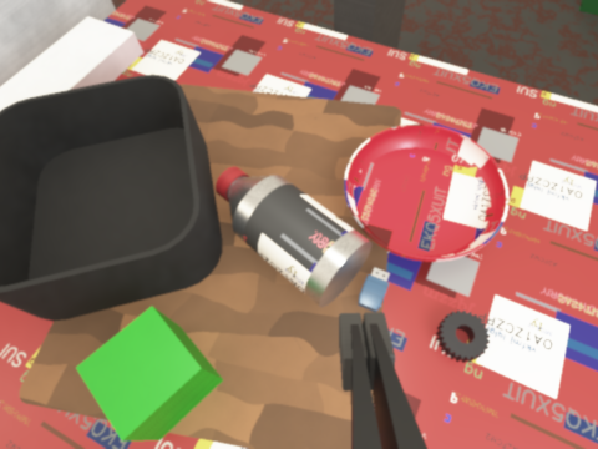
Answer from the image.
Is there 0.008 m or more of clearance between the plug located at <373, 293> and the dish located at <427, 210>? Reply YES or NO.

YES

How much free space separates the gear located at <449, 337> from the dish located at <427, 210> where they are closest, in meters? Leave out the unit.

0.041

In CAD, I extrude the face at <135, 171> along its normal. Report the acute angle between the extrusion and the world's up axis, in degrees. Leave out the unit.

0

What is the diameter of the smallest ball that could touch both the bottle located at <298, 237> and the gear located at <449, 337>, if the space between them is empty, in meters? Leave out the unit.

0.077

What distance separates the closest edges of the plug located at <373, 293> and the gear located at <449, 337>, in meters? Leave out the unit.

0.048

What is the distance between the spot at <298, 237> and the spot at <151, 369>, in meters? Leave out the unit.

0.130

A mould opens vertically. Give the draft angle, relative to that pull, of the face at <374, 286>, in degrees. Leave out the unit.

89

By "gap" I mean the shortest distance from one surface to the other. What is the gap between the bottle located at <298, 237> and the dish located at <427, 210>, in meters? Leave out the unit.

0.011

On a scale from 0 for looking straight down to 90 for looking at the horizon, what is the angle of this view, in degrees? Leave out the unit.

29

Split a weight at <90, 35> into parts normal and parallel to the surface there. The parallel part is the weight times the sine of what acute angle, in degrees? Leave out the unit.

0

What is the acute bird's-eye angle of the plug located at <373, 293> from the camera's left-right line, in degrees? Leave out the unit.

64

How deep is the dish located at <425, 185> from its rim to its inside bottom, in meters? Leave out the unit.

0.020

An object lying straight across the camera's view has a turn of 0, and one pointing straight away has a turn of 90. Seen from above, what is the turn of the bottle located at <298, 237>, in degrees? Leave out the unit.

43

